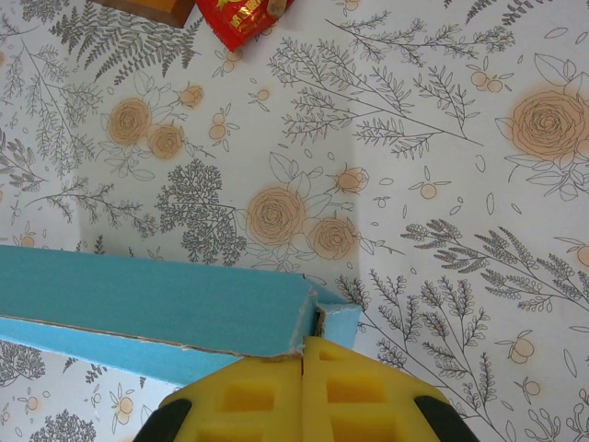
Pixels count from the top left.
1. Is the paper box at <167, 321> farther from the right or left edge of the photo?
Right
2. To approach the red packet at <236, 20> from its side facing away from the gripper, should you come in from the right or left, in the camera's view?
Left
